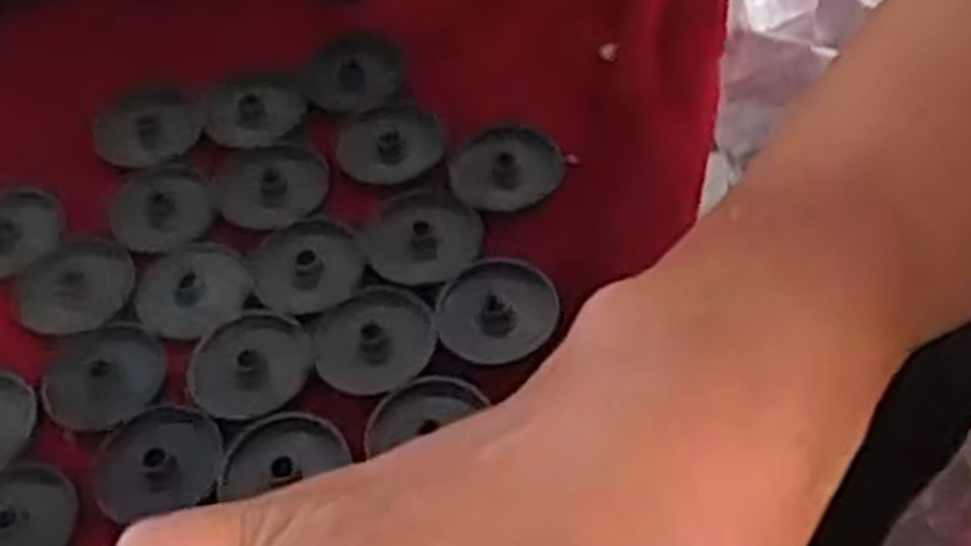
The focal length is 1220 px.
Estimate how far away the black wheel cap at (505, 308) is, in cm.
33.4
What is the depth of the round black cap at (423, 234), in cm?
35.2
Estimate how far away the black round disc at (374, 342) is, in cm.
33.2
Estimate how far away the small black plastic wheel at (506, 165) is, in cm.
36.7
